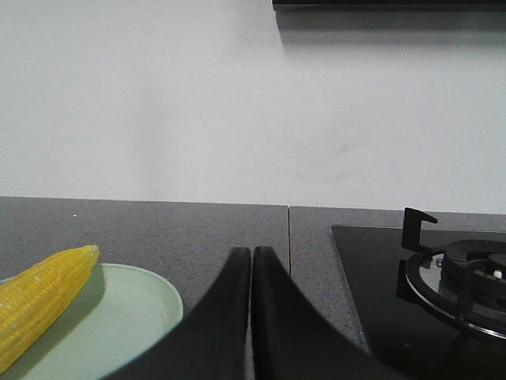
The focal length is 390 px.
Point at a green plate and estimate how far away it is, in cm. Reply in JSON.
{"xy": [127, 306], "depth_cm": 34.5}
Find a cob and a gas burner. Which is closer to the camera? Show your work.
Cob: pixel (35, 297), depth: about 29.5 cm
Gas burner: pixel (455, 280), depth: about 37.2 cm
Depths: 29.5 < 37.2
Closer: cob
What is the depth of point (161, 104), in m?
0.636
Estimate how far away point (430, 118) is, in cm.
60.5
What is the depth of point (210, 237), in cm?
51.1
